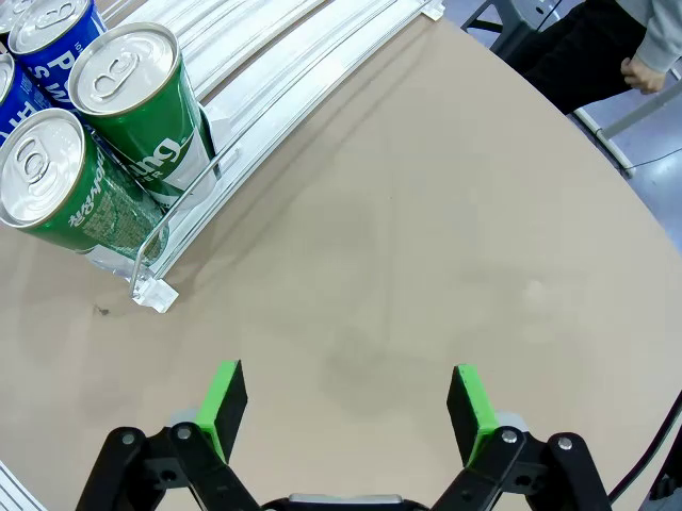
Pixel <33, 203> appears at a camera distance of 115 mm.
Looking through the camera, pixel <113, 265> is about 200 mm away.
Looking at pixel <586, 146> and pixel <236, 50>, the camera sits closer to pixel <236, 50>.
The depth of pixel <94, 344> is 237 mm.
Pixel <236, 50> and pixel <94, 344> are 260 mm apart.
